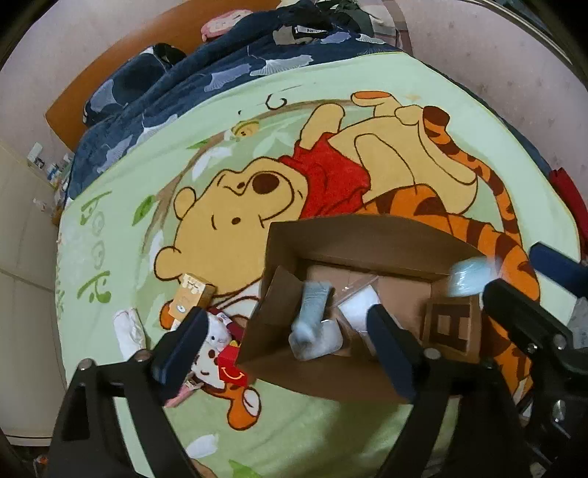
<question>Estimate the distance that separates pixel <410, 223> and pixel <382, 207>. (Unit: centimetres) Tell me briefly.</question>
<answer>The distance from pixel <410, 223> to pixel <382, 207> is 19.6 cm.</answer>
<question>Quick one: depth of pixel <209, 186> (centimetres)? Tell me briefly.</question>
<answer>Pixel <209, 186> is at a depth of 46.1 cm.</answer>
<question>I'd like the distance from the camera to pixel <410, 223>. (Unit: centimetres) Answer in a sentence.</question>
<answer>From the look of it, pixel <410, 223> is 18.7 cm from the camera.</answer>
<question>Which is farther out, pixel <215, 134> or pixel <177, 267>? Answer in a sentence.</question>
<answer>Between pixel <215, 134> and pixel <177, 267>, the greater distance from the camera belongs to pixel <215, 134>.</answer>
<question>what depth is pixel <382, 207> at
(Unit: centimetres) Answer in a sentence.</question>
<answer>The distance from the camera to pixel <382, 207> comes out to 37.0 cm.</answer>
